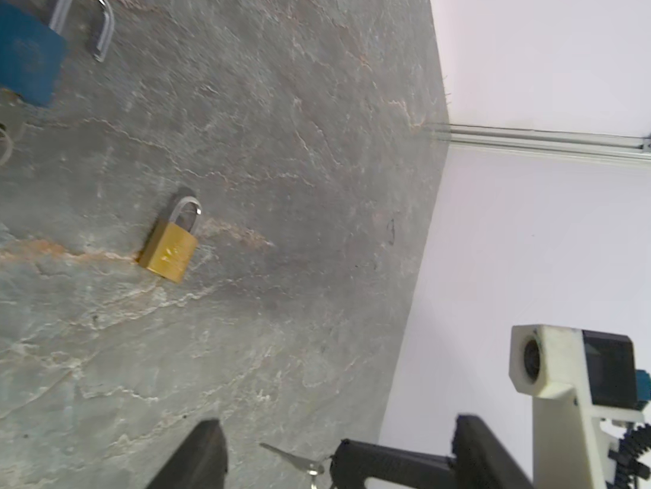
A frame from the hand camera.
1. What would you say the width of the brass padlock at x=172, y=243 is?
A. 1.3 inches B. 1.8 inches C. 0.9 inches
C
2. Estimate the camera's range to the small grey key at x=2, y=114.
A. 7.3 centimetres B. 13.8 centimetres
B
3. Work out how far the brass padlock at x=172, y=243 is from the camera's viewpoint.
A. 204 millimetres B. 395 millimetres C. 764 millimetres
A
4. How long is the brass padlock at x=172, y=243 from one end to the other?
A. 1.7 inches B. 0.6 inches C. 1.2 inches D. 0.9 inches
A
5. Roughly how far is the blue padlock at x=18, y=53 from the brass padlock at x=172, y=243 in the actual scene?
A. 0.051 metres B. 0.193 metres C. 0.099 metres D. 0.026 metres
C
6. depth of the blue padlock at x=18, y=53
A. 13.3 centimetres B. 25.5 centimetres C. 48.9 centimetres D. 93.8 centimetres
A
